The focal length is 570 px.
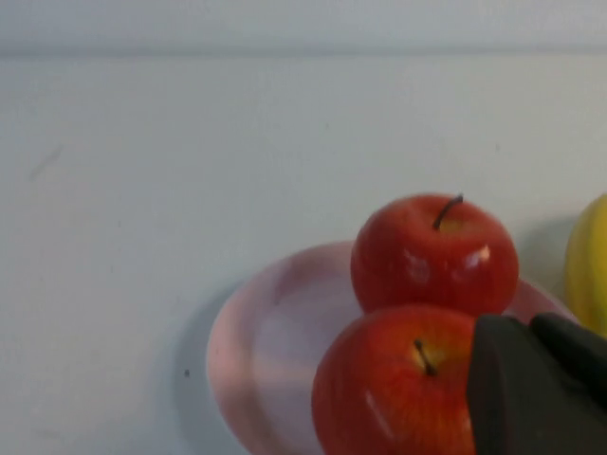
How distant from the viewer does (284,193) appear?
42.8 centimetres

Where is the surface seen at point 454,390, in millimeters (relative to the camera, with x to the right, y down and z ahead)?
(50, 48, 186)

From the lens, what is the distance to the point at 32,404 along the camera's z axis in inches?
10.51

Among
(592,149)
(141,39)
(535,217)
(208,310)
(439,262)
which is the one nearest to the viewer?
(439,262)

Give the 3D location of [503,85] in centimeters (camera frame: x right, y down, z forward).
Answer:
(21.6, -16.5, 61.7)

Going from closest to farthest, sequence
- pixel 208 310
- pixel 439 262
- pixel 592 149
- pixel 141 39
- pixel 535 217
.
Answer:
pixel 439 262 < pixel 208 310 < pixel 535 217 < pixel 592 149 < pixel 141 39

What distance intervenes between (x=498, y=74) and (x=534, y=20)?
0.362 ft

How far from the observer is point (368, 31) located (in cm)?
67.2

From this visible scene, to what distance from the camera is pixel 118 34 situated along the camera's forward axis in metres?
0.63

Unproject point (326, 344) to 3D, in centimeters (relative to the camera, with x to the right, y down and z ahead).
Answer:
(1.4, 5.4, 29.9)

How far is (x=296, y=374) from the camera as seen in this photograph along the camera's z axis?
28.2 cm

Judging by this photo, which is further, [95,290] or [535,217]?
[535,217]

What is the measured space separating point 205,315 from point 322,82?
0.37 meters

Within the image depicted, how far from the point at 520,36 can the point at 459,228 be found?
539 millimetres

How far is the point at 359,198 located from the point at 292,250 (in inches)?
3.25

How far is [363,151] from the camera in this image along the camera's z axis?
488 millimetres

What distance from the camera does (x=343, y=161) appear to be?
1.546 feet

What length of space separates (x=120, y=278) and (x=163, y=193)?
0.325 ft

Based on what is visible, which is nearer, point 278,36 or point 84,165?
point 84,165

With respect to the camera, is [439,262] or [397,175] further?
[397,175]

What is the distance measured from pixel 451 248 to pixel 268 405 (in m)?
0.11

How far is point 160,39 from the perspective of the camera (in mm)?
640

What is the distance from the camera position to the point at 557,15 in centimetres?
69.6
